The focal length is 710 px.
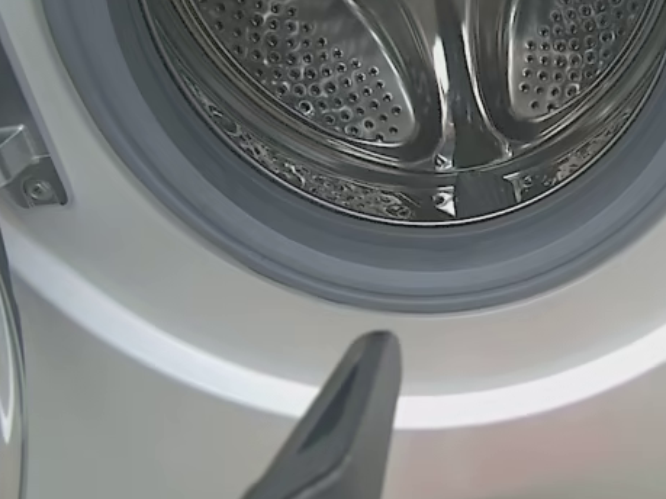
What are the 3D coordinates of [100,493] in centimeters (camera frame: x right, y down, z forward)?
(-13.2, 14.4, 47.4)

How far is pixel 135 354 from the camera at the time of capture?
1.346ft

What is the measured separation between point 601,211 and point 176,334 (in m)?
0.24

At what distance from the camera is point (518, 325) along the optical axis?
0.40 metres

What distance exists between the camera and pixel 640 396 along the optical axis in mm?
392

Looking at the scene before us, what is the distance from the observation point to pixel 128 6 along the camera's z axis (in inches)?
13.04

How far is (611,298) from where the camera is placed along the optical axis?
37.9 centimetres

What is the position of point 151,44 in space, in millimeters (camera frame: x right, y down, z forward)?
(-78, -91, 346)

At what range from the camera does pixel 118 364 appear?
0.42m

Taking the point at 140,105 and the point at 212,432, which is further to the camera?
the point at 212,432

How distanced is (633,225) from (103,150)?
259 mm

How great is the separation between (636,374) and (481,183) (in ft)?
0.46

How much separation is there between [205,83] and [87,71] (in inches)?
1.97

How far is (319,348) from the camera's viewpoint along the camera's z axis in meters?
0.42

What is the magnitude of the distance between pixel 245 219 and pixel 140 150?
0.190 feet

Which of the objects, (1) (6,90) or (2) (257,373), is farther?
(2) (257,373)

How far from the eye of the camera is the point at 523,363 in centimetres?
40.8

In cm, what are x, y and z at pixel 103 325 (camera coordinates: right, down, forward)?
(-11.1, 3.8, 40.5)

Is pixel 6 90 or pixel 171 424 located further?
pixel 171 424

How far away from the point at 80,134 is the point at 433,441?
247 mm

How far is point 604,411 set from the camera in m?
0.40
